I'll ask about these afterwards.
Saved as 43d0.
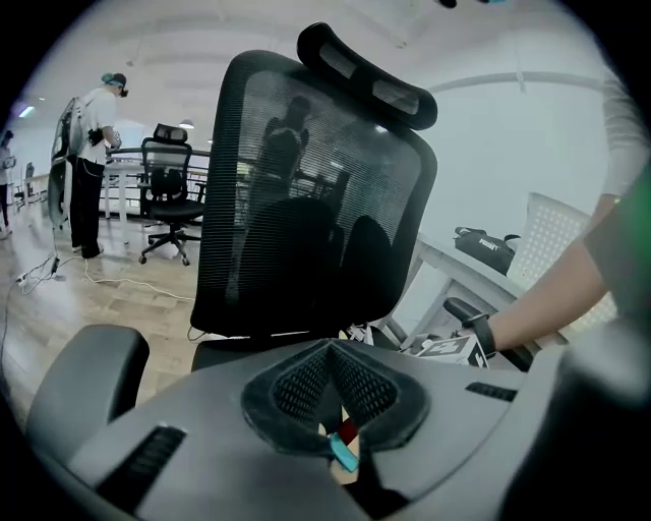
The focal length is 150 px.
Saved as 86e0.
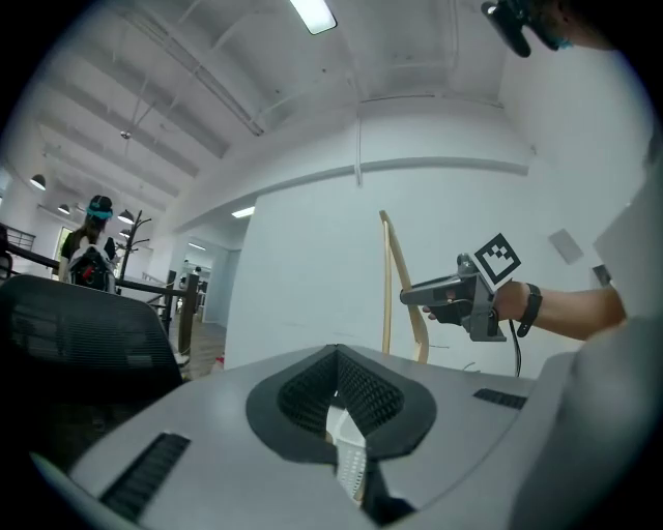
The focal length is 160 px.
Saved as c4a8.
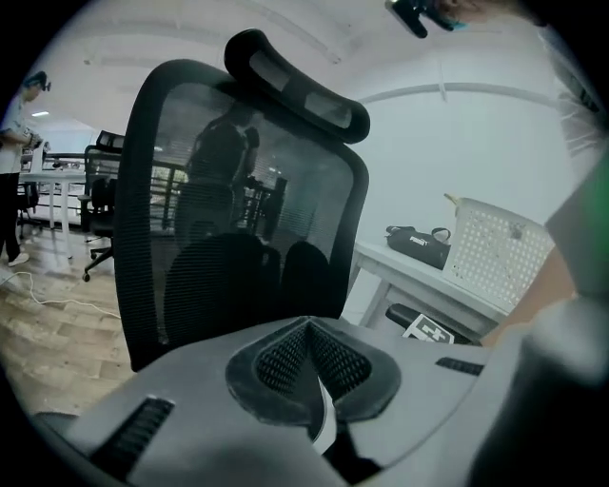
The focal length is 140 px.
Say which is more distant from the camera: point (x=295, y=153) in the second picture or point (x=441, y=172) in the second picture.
Point (x=295, y=153) in the second picture is further away.
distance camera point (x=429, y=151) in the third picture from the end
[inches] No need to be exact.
12 inches from the camera.
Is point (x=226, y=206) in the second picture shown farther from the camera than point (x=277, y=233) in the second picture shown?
Yes
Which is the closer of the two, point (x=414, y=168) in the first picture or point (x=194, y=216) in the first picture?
Closer: point (x=414, y=168) in the first picture
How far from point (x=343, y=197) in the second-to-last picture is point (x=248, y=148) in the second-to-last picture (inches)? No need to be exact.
Best guess: 78 inches.
